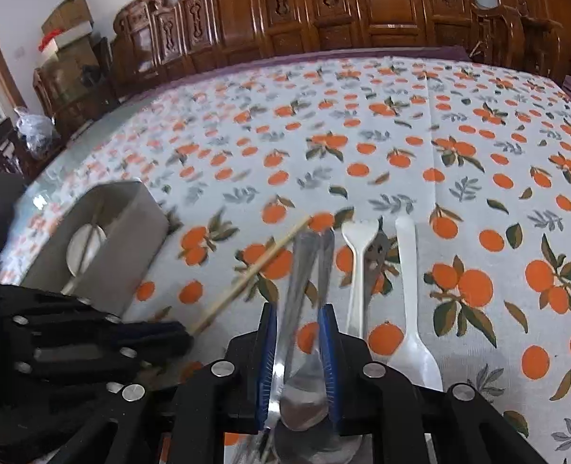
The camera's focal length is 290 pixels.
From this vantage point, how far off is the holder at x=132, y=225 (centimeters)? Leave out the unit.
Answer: 22.2
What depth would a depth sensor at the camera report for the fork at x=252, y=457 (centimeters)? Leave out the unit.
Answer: 12.2
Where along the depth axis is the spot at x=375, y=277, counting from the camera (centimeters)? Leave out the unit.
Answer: 18.1
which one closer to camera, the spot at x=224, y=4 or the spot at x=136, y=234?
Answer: spot at x=136, y=234
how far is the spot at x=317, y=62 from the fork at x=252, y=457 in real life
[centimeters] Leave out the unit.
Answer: 66.2
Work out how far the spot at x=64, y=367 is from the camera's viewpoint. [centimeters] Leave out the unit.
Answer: 9.7
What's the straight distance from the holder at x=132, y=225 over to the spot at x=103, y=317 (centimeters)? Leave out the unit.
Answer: 9.3
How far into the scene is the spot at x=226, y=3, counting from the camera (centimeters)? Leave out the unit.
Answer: 108.6
